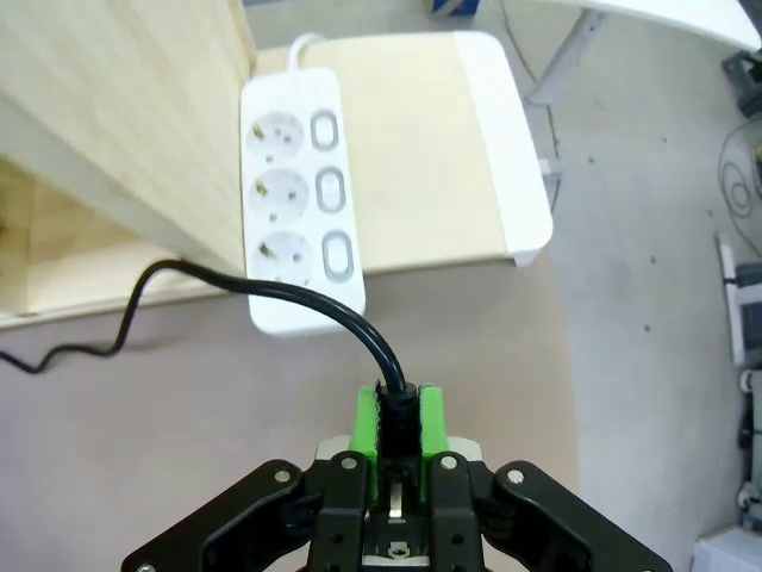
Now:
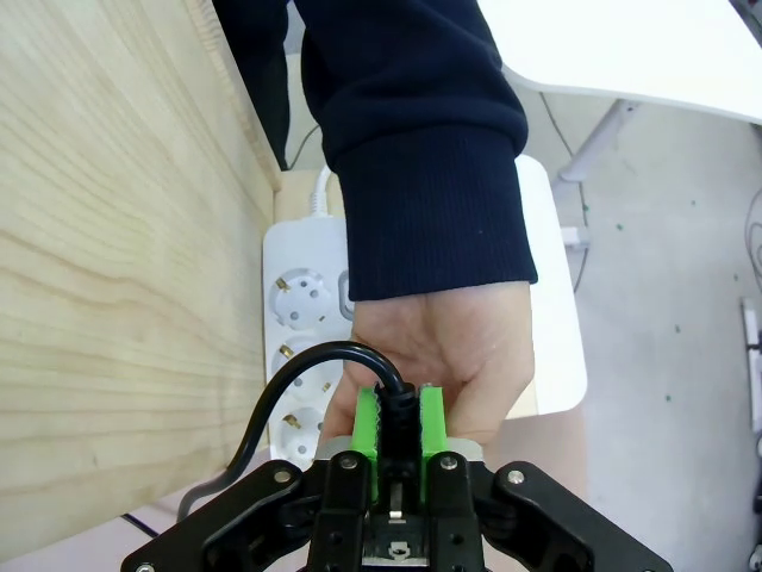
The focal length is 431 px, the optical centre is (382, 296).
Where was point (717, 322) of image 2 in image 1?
[692, 255]
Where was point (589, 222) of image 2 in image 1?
[560, 154]
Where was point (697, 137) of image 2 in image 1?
[668, 79]
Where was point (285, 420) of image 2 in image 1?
[260, 251]
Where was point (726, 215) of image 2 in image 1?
[699, 153]
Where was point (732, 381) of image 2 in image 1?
[710, 314]
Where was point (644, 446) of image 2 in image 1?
[624, 375]
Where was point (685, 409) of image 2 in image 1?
[663, 339]
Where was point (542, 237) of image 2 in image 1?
[500, 98]
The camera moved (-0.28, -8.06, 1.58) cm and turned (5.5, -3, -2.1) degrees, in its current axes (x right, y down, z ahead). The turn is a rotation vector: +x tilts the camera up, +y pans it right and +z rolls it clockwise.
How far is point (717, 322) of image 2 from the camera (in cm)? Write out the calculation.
In image 1: (692, 255)
Lens distortion: too large to triangulate
Estimated depth: about 125.7 cm
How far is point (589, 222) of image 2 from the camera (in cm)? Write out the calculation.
In image 1: (560, 154)
Lens distortion: too large to triangulate
Estimated depth: about 133.6 cm
